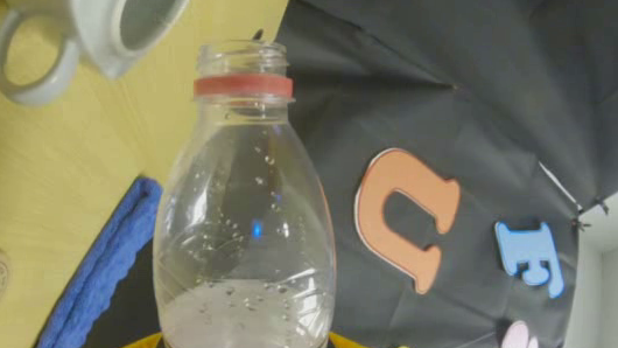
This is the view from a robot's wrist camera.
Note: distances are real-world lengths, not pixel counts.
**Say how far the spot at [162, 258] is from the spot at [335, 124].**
0.760m

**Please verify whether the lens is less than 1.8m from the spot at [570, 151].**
Yes

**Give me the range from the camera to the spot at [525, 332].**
0.842m

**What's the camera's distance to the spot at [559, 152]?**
0.934m

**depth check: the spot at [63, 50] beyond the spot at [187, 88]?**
No

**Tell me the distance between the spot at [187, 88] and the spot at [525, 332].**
1.035m

